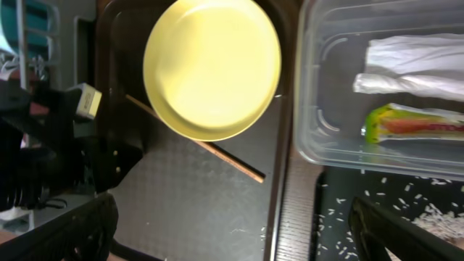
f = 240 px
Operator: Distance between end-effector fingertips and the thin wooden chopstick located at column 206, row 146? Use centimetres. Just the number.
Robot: 22.9
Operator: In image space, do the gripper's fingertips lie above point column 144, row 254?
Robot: yes
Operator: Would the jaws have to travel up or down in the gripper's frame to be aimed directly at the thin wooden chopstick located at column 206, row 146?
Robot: down
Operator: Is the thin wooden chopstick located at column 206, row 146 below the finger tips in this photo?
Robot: no
